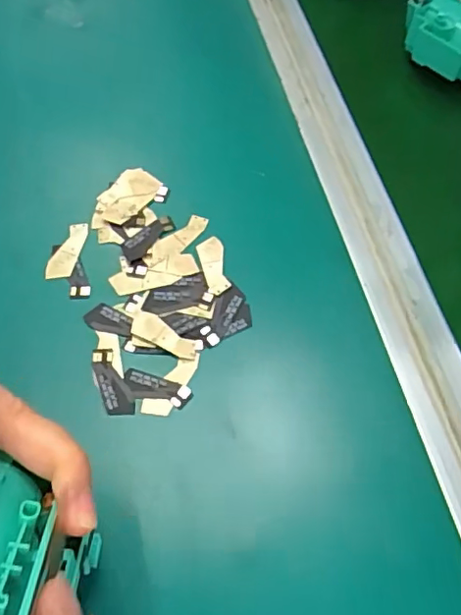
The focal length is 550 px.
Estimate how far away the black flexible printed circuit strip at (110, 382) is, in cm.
27.3
